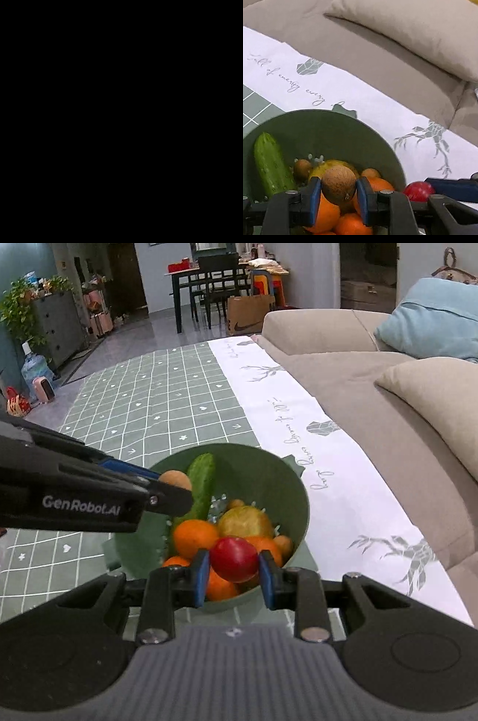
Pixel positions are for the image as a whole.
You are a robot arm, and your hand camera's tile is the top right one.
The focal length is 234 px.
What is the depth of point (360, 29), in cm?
56.7
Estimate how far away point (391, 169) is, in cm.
26.1
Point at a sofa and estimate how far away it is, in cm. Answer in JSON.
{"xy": [371, 37], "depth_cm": 55.1}
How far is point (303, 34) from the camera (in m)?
0.538
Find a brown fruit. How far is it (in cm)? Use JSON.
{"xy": [339, 189], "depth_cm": 14.1}
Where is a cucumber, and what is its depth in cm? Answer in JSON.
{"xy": [271, 165], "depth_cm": 24.4}
